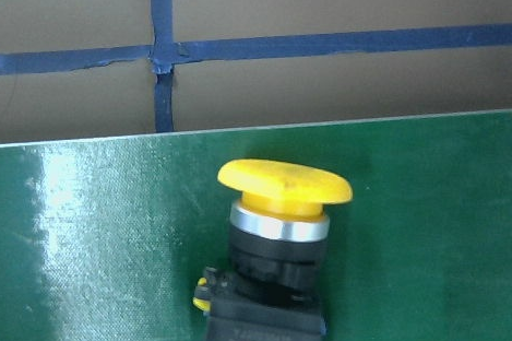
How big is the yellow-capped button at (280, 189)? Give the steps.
Physical size ≈ 4.2 cm
Opposite edges: (218, 177), (346, 202)
Apparent size = √((346 − 218)² + (202 − 177)²) = 130 px
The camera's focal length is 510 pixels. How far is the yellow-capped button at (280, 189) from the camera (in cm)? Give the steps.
Depth = focal length × physical size ÷ apparent size = 510 × 4.2 ÷ 130 = 16.5 cm
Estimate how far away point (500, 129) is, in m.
0.169
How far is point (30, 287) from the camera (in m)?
0.177
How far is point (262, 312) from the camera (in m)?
0.159
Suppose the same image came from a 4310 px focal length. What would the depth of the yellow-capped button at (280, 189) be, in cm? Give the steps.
Depth = focal length × physical size ÷ apparent size = 4310 × 4.2 ÷ 130 = 139.2 cm
